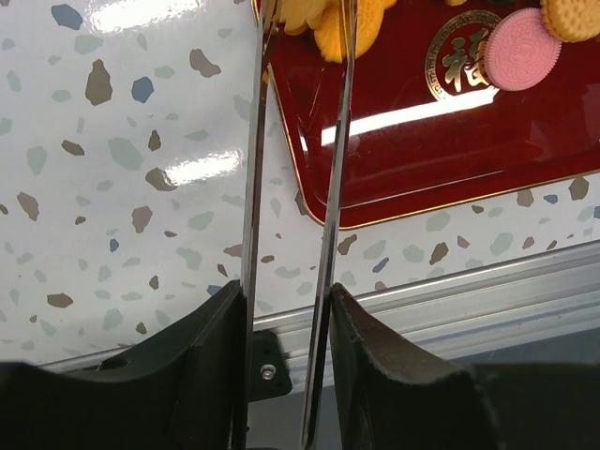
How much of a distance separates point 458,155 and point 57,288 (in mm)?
312

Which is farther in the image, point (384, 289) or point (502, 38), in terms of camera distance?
point (384, 289)

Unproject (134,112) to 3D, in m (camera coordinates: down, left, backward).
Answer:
(-0.072, 0.107, -0.226)

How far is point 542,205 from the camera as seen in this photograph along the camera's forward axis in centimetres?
27.2

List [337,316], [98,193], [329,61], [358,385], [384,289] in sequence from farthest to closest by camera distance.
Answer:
1. [384,289]
2. [98,193]
3. [329,61]
4. [337,316]
5. [358,385]

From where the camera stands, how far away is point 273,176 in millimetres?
250

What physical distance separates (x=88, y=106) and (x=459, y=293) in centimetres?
30.1

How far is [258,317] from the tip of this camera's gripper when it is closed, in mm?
164

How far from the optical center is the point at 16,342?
29.8 centimetres

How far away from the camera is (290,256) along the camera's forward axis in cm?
27.8

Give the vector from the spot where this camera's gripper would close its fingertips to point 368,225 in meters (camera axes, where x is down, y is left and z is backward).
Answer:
(-0.026, -0.053, -0.110)

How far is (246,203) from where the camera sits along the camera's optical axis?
255 millimetres

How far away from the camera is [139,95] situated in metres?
0.221

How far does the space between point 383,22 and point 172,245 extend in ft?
0.667

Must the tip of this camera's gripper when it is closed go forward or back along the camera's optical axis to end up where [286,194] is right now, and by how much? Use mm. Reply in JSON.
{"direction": "forward", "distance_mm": 108}

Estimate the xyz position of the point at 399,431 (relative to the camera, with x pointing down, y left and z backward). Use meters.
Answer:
(0.030, -0.014, -0.053)

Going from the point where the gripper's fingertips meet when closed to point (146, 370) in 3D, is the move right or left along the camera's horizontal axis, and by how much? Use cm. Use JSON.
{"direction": "left", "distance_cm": 2.0}

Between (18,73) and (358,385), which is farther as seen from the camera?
(18,73)

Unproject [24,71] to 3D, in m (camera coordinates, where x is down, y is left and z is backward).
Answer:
(-0.092, 0.165, -0.212)

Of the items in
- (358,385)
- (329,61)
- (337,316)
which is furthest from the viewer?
(329,61)

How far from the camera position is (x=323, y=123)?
0.234 m

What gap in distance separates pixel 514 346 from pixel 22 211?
16.17 inches

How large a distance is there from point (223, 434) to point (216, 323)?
0.105ft

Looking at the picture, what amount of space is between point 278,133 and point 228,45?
59 mm

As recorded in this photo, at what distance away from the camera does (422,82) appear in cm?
22.6

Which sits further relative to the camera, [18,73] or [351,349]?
[18,73]

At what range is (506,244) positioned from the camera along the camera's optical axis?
28.5 cm
